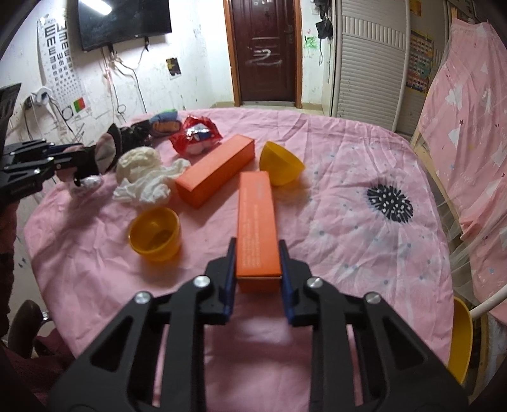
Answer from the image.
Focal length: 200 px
what depth is the orange box at <198, 183> at
Tell me briefly.

Estimated at 15.2 cm.

How wide is the orange box at <198, 183> from the gripper's point of view? Tell me briefly.

3.2 cm

